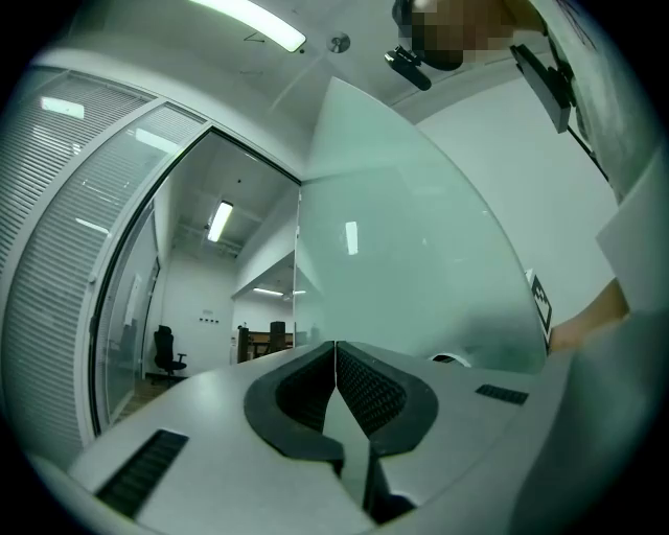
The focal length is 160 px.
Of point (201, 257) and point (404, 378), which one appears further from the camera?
point (201, 257)

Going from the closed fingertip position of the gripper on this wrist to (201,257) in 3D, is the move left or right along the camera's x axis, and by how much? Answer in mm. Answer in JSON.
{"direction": "left", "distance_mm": 3137}

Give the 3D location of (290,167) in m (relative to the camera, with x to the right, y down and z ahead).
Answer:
(-0.363, -0.818, 1.164)

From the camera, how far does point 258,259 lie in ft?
8.52

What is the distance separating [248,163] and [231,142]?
5.465ft

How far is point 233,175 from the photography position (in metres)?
2.20

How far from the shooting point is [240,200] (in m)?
2.64

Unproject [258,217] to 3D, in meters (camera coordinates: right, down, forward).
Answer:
(-1.551, -0.996, 3.011)

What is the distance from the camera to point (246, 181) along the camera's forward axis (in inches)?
93.28

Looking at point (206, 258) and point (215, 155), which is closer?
point (215, 155)

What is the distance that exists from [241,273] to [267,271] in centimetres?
120.0

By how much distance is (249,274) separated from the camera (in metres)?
2.75

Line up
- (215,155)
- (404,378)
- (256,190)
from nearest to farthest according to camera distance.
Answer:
1. (404,378)
2. (215,155)
3. (256,190)

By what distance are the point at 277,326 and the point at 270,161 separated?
5.589 ft

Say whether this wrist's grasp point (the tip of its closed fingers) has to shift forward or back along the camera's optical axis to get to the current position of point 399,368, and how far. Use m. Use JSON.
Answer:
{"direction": "back", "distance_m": 0.046}

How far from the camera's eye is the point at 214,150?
175.8 cm

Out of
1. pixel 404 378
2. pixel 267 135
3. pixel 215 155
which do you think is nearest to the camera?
pixel 404 378

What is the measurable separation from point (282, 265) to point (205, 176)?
6.916 feet

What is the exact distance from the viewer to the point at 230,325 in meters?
3.20

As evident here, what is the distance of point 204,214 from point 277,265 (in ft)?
7.05

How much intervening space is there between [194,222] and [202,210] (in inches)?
16.50

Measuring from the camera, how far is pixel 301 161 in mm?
1339

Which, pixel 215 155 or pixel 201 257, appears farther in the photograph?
pixel 201 257

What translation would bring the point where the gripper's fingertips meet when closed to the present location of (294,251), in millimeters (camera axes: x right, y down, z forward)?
(-498, -235, 1807)

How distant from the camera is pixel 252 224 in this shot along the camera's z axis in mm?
3128

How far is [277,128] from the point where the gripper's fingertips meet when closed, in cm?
191.4

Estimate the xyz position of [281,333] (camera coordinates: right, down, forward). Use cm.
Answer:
(-60.6, 79.4, 170.5)
